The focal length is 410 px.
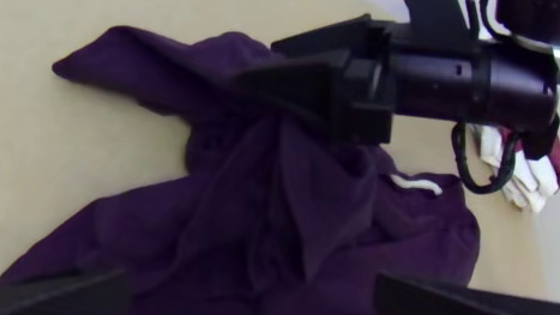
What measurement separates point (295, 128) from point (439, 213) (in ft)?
0.93

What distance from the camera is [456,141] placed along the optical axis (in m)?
0.28

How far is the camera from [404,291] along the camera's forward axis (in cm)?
9.1

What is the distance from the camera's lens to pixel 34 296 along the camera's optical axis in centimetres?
6.0

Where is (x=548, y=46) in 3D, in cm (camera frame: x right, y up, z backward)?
(16.0, 6.8, -20.3)

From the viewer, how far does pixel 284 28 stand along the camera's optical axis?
0.46 m

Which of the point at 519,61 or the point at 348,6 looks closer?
the point at 519,61

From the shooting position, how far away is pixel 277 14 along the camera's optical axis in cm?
46.2

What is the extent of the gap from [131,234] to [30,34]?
0.18 m

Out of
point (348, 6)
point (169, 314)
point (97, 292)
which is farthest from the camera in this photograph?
point (348, 6)

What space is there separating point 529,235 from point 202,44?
75.7 centimetres

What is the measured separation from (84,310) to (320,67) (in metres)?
0.18

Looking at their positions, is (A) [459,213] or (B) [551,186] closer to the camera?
(A) [459,213]

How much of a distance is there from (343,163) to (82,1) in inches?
10.03

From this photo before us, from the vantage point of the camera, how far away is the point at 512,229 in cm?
67.1

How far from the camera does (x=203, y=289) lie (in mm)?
262

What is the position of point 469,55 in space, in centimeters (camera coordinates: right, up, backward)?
(11.5, 6.3, -22.8)

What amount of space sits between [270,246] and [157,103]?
0.14 meters

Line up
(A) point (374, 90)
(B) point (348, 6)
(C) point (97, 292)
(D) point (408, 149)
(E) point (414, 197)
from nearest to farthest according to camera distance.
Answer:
(C) point (97, 292) < (A) point (374, 90) < (E) point (414, 197) < (D) point (408, 149) < (B) point (348, 6)

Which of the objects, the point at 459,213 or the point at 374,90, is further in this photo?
the point at 459,213

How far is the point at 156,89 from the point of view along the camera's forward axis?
11.46 inches

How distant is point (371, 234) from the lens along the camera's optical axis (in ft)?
1.26

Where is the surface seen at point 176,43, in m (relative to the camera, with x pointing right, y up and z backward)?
(-0.071, 0.080, -0.276)
